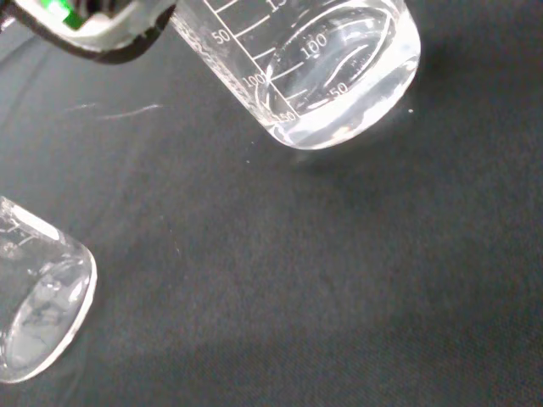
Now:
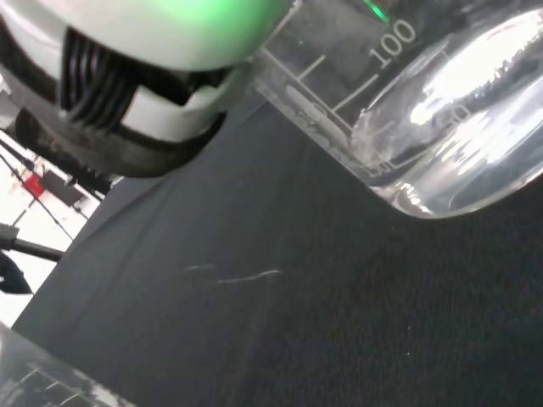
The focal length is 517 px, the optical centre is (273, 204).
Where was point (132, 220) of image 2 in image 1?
[25, 64]
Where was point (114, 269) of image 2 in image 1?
[7, 111]
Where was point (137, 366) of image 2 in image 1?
[28, 192]
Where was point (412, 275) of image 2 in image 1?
hidden
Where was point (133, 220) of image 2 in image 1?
[26, 64]
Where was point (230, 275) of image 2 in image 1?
[116, 111]
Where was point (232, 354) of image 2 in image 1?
[113, 175]
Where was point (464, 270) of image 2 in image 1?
hidden
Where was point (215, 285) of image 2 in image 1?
[102, 120]
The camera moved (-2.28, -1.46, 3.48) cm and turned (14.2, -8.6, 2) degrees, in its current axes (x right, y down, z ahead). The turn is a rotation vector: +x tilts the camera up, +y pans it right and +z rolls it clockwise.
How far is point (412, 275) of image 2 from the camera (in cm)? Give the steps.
In image 1: hidden, so can't triangulate
Estimated depth ≈ 19.4 cm
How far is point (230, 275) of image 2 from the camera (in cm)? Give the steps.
In image 1: (116, 111)
Lens distortion: small
Corrected for the turn = (116, 111) rotated by (-14.2, 8.6, -2) degrees = (199, 245)
Disparity in x = 199 - 230 = -31 px
Pixels from centre = 199 - 273 = -74 px
Depth = (focal length · move right - pixels from centre · move ahead) / disparity = (517 · (-2.28) - (-74) · 3.48) / (-31) = (-1178.76 - (-257.52)) / (-31) = -921.24 / (-31) = 29.7 cm
